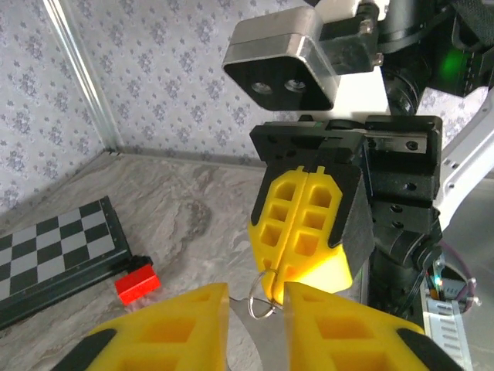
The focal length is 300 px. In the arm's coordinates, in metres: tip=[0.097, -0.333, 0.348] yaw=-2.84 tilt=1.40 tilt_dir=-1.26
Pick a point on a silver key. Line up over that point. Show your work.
Silver key: pixel (261, 340)
Spot straight below the gripper: below the image
Offset right in the image: about -0.021 m
Offset up in the image: about 0.155 m
Image right, in the arm's axes = (cos(yaw), sin(yaw)) = (cos(-2.84), sin(-2.84)) = (-0.955, -0.297)
Image up, in the arm's axes = (-sin(yaw), cos(yaw)) = (0.297, -0.955)
Move = offset right * image right + offset up * image up = -0.021 * (-0.955, -0.297) + 0.155 * (0.297, -0.955) = (0.066, -0.142) m
Target = tip + move = (0.097, -0.333) + (0.066, -0.142) = (0.163, -0.475) m
Distance to move = sqrt(0.066^2 + (-0.142)^2) = 0.157 m
Lined up already (within 0.02 m)? 0.157 >= 0.02, so no
